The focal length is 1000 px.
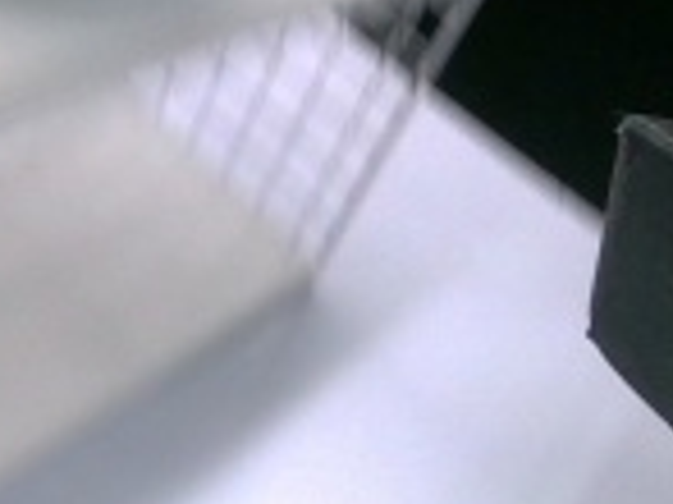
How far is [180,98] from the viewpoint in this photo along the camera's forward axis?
1.833 ft

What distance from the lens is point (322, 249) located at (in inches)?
20.05

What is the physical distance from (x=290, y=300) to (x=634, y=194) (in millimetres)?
381

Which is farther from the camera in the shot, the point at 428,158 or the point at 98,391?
the point at 428,158

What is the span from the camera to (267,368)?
1.475ft

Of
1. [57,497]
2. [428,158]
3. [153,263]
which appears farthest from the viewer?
[428,158]

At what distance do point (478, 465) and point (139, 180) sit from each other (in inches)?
8.04

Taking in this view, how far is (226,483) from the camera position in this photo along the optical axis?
401 millimetres

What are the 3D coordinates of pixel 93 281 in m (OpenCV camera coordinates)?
(-0.107, 0.013, 0.427)

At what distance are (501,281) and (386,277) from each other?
0.07m

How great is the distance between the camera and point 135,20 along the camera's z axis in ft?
0.78

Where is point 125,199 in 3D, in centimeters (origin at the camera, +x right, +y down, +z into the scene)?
(-10.2, -2.5, 46.8)

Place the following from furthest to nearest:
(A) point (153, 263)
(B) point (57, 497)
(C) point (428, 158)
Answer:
(C) point (428, 158) → (A) point (153, 263) → (B) point (57, 497)

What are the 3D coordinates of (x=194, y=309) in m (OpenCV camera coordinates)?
(-0.064, 0.025, 0.439)

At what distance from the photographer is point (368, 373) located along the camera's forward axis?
47.1 centimetres

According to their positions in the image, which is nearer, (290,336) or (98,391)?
(98,391)

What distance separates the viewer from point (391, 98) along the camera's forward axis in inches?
25.50

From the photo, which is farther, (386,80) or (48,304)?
(386,80)

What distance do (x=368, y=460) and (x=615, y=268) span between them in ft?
1.11

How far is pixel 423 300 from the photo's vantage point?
1.712ft

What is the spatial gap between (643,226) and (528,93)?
1063mm

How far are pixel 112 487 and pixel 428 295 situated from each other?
0.21m

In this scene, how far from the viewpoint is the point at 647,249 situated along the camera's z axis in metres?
0.11
